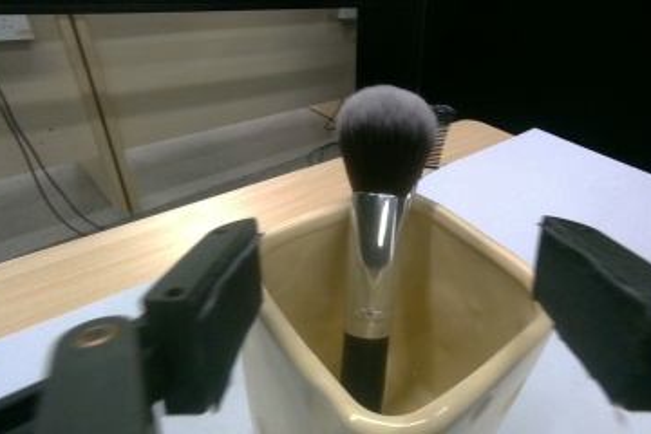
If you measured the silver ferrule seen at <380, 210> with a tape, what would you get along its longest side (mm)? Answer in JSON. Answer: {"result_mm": 50}
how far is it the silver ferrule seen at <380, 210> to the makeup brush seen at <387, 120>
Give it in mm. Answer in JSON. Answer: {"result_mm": 30}
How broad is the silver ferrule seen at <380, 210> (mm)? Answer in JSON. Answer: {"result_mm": 17}
